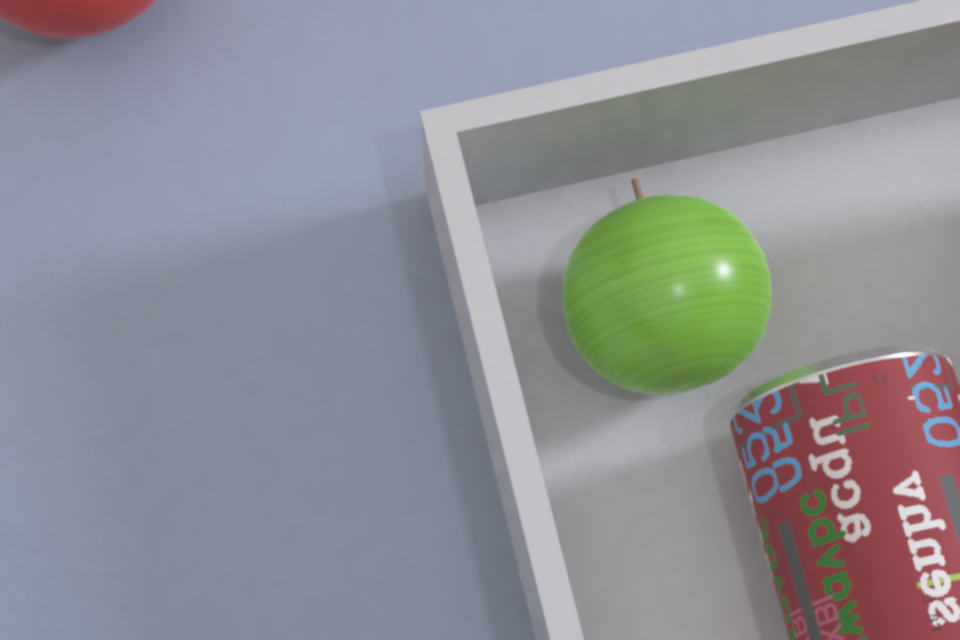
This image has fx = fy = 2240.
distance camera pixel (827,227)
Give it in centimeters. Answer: About 78.3 centimeters
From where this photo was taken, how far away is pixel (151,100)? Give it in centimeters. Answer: About 80.2 centimeters
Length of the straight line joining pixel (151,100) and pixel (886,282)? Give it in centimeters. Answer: About 26.8 centimeters
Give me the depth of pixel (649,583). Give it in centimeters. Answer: About 74.6 centimeters
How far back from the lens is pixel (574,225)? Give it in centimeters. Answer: About 78.4 centimeters
